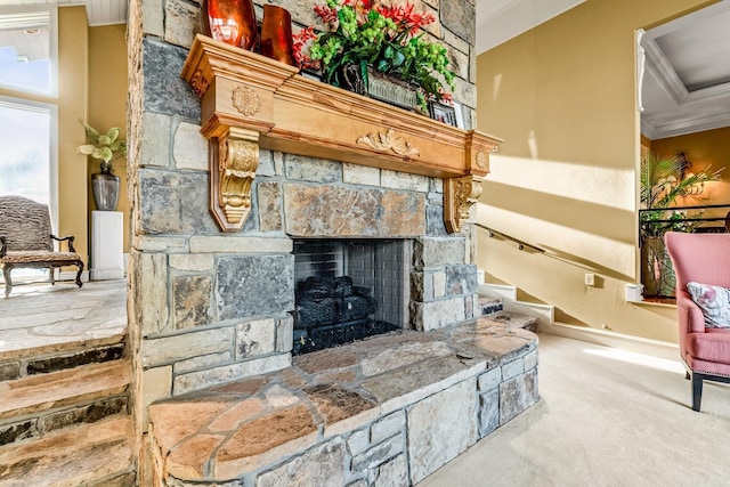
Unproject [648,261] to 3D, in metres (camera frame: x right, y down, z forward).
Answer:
(2.99, 0.19, 3.50)

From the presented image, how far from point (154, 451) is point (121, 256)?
4209 millimetres

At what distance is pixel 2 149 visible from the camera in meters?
3.91

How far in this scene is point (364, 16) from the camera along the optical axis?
1.88 metres

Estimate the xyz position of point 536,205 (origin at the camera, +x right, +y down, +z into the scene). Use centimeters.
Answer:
(192, -42, 371)

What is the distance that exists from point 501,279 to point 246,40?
3.64 meters

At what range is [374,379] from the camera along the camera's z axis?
143 centimetres

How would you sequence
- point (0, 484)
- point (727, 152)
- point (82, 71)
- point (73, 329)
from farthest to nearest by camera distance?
point (727, 152)
point (82, 71)
point (73, 329)
point (0, 484)

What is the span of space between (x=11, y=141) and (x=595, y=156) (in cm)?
654

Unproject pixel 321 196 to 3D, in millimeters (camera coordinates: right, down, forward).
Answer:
(-215, -229, 1624)

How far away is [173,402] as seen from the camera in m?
1.21

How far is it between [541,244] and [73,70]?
19.9 feet

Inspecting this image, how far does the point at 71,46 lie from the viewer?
4.18m

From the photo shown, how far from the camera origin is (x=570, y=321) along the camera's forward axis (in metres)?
3.42

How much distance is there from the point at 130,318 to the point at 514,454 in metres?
2.06

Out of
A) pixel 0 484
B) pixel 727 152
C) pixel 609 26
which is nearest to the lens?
pixel 0 484

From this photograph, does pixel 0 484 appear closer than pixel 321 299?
Yes

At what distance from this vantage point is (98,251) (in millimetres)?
4254

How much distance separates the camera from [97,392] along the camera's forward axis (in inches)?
58.4

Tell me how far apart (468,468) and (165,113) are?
192 cm

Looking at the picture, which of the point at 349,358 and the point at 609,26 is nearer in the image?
the point at 349,358

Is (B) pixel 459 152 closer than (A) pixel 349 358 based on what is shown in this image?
No

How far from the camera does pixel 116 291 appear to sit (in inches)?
135
